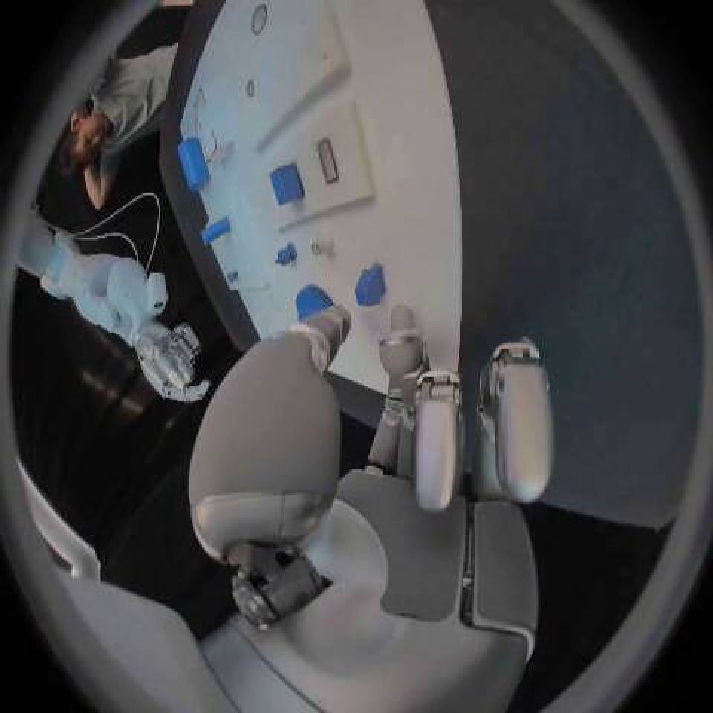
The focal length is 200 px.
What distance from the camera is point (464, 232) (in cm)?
9.5

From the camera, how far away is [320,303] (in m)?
0.187

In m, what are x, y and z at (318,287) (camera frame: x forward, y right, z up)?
(0.194, -0.041, 0.056)

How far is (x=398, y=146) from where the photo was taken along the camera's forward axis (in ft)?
0.285

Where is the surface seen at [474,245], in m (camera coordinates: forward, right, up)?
(0.096, 0.065, 0.050)

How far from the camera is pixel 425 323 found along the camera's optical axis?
0.145m

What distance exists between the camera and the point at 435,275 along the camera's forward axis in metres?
0.120

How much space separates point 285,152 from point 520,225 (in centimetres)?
16.4

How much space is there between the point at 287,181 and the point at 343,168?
4.5 centimetres

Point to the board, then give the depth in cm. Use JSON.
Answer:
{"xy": [403, 178], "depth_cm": 9.7}

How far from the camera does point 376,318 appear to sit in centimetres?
17.3

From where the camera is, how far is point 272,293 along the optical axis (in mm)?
256

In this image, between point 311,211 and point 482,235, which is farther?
point 311,211

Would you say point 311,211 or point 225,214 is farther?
point 225,214

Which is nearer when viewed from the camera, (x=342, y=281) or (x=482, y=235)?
(x=482, y=235)

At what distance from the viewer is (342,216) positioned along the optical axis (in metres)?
0.133

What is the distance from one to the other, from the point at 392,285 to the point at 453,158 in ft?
0.268

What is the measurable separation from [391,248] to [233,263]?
273 millimetres
